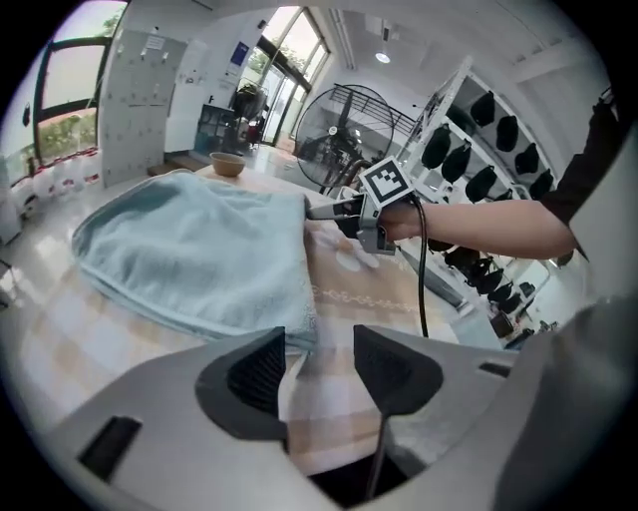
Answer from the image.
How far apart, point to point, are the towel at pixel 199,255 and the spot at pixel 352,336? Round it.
About 21 cm.
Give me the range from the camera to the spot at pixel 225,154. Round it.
About 39 cm.
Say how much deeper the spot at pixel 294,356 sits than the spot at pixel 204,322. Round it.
About 2 cm.
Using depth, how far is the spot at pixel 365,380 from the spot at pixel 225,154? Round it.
About 62 cm.
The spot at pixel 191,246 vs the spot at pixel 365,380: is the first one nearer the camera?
No.
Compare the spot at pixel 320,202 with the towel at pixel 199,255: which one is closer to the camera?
The towel at pixel 199,255.
